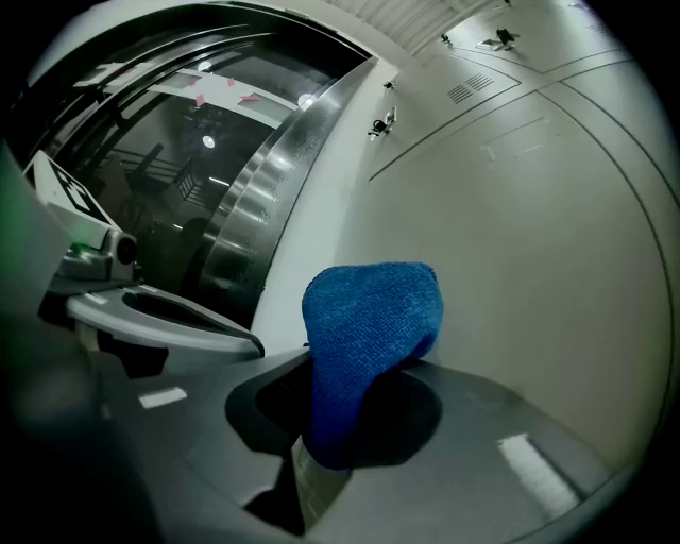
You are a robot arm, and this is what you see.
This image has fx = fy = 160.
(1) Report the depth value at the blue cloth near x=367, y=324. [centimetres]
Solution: The blue cloth near x=367, y=324 sits about 6.9 centimetres away.
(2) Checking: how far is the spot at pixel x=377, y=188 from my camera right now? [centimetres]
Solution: About 22.7 centimetres from the camera.
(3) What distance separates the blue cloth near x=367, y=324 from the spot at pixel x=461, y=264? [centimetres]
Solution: Approximately 7.7 centimetres.
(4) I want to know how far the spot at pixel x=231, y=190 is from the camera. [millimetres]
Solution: I'd say 353 millimetres.
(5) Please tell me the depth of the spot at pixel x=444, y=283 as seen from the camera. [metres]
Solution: It's 0.098 metres away.
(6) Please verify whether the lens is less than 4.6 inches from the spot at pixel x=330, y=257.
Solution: No
